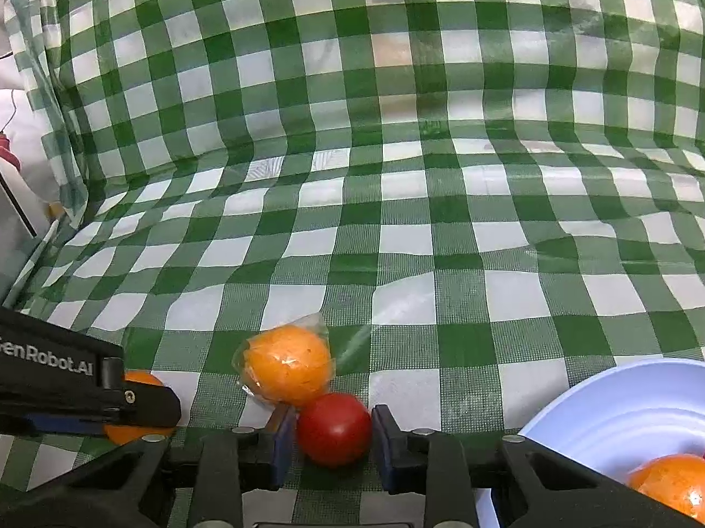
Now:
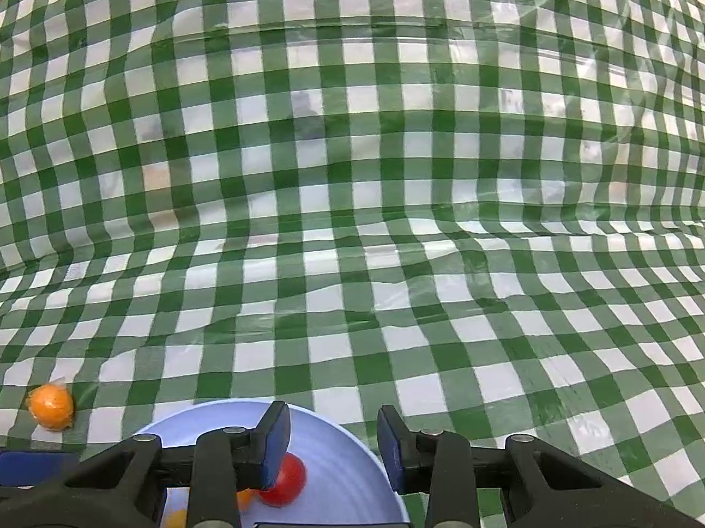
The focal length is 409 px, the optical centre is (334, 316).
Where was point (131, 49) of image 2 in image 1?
out of view
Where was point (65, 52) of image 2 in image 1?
out of view
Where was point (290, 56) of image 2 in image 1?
out of view
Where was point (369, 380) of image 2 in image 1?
out of view
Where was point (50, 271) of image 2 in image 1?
[218, 171]
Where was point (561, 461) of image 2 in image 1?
on the gripper
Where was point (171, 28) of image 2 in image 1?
out of view
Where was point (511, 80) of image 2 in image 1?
out of view
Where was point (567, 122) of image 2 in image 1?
out of view
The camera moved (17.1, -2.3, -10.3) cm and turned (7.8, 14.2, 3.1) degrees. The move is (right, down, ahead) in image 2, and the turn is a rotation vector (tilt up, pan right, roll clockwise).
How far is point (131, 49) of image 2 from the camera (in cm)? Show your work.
In image 1: out of view, so can't triangulate
Estimated depth ≈ 34.3 cm
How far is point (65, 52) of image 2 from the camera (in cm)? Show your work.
In image 1: out of view, so can't triangulate
Estimated depth ≈ 33.3 cm
